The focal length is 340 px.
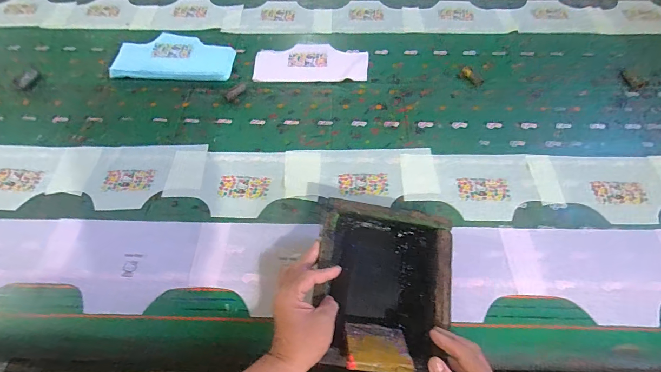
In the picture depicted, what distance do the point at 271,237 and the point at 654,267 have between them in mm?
678

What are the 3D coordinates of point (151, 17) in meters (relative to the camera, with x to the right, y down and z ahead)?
(-0.542, -0.511, 1.016)

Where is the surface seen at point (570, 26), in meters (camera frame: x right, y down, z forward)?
(0.679, -0.452, 0.950)

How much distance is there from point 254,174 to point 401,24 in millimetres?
643

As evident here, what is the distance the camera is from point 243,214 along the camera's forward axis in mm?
652

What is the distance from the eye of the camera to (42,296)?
1.847 feet

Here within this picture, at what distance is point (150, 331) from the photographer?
23.46 inches

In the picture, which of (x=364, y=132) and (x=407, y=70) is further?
(x=407, y=70)

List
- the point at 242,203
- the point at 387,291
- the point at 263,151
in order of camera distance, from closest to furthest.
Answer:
the point at 387,291 → the point at 242,203 → the point at 263,151

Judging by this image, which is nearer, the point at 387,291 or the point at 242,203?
the point at 387,291

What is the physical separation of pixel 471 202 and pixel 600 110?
43.3cm

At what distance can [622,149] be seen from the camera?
0.729 m

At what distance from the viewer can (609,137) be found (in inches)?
29.26

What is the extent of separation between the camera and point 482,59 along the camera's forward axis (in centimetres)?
88.2

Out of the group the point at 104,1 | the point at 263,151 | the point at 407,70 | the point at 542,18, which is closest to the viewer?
the point at 263,151

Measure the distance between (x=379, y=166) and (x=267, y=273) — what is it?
314 mm

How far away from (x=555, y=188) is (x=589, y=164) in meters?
0.107

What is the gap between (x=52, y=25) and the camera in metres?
1.031

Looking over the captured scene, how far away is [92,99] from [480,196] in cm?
94.2

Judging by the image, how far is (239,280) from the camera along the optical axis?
1.927ft

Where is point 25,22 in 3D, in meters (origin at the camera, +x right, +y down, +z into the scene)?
(-0.944, -0.507, 1.042)

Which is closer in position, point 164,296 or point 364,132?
point 164,296

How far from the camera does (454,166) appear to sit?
709mm
